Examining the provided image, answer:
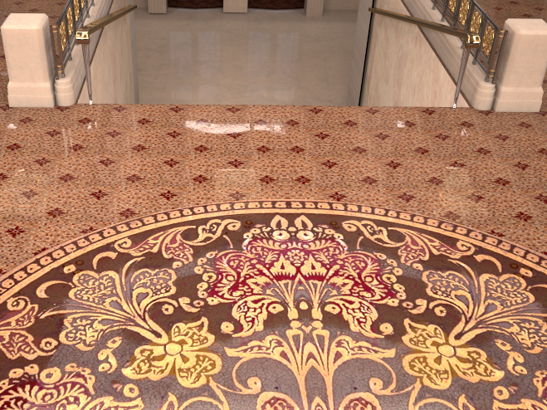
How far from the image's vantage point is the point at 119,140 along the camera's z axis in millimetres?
6734

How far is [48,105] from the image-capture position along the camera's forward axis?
285 inches

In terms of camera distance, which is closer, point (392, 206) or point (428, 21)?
point (392, 206)

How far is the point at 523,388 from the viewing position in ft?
14.4

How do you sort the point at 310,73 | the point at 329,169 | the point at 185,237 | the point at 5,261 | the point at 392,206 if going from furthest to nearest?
1. the point at 310,73
2. the point at 329,169
3. the point at 392,206
4. the point at 185,237
5. the point at 5,261

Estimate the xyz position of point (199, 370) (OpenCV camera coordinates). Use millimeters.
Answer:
(-445, 1000, 4344)

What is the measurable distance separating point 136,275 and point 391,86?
6.84 m

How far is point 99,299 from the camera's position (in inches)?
191

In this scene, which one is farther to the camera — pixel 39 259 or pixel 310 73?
pixel 310 73

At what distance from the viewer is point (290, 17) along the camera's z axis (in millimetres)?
18991

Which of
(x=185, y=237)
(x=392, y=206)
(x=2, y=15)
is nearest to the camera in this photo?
(x=185, y=237)

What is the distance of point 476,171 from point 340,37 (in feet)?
39.0

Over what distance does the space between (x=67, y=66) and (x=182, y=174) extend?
2132 mm

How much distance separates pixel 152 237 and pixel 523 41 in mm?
4137

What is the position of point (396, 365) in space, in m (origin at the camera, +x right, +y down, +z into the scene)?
(0.75, 0.99, 4.49)

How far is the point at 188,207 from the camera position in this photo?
586 cm

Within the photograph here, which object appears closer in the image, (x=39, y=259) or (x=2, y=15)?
(x=39, y=259)

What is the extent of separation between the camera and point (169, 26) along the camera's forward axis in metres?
18.0

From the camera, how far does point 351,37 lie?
17899 mm

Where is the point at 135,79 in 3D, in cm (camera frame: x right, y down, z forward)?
(-248, -225, 1316)

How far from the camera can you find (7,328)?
179 inches

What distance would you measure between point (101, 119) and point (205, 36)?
1097 cm

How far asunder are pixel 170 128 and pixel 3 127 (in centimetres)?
158
